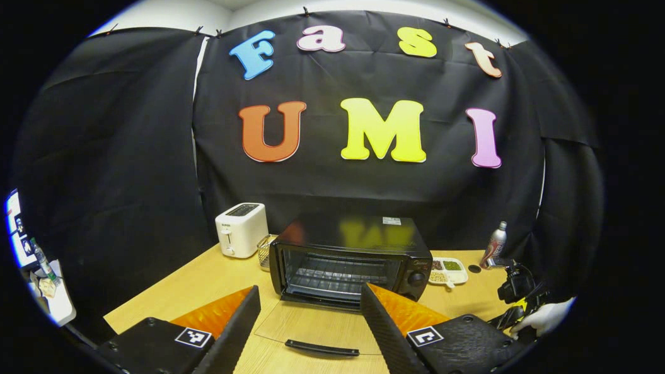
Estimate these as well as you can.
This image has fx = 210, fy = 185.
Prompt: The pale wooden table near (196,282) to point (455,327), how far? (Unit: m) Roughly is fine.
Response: Around 0.65 m

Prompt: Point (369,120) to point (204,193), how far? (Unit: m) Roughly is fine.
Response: Around 0.89 m

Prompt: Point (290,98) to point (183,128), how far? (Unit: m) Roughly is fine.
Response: Around 0.55 m

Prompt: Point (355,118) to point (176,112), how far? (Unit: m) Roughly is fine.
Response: Around 0.85 m

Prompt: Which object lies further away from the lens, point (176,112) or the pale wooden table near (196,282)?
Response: Point (176,112)

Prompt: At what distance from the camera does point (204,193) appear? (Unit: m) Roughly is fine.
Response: Around 0.89 m

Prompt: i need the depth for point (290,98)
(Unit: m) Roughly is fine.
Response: Around 0.82 m

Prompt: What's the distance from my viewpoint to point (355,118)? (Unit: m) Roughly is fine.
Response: Around 0.81 m

